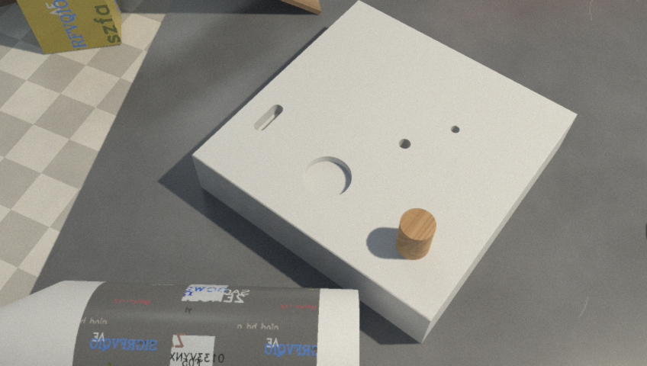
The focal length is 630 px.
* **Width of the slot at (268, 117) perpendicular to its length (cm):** 0.6
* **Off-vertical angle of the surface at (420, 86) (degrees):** 90
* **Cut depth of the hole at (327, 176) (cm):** 0.4
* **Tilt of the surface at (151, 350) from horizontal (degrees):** 11
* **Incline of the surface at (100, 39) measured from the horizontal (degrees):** 90
